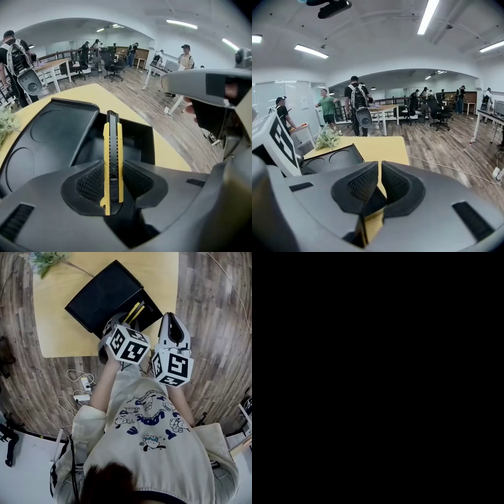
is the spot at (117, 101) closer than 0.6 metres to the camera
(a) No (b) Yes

(b)

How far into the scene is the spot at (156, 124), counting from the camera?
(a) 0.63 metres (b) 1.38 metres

(b)

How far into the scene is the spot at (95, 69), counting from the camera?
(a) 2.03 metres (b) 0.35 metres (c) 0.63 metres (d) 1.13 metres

(a)

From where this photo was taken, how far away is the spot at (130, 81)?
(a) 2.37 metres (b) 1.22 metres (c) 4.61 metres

(a)

